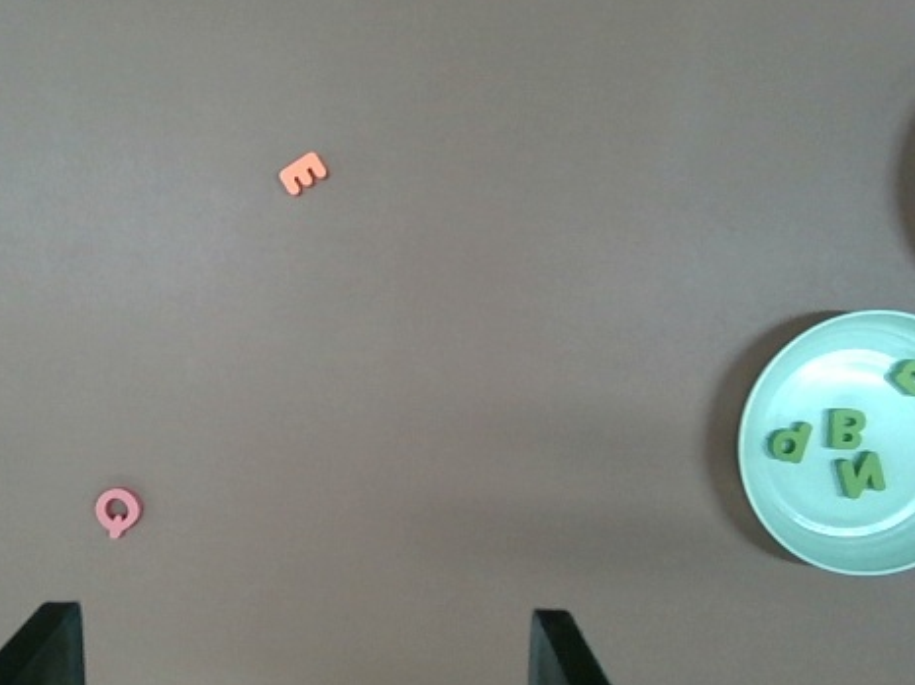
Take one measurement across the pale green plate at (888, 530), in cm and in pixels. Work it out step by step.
True size: about 19.5 cm
Edge pixels: (858, 313), (858, 574)
Apparent size = 574 - 313 = 261 px
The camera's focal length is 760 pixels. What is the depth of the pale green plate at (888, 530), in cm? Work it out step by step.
Distance = focal length * true size / apparent size = 760 * 19.5 / 261 = 56.8 cm
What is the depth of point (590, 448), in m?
0.58
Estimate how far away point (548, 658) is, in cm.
13.5
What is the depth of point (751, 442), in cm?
57.2
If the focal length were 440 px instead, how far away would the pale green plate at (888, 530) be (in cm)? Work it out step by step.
Distance = focal length * true size / apparent size = 440 * 19.5 / 261 = 32.9 cm
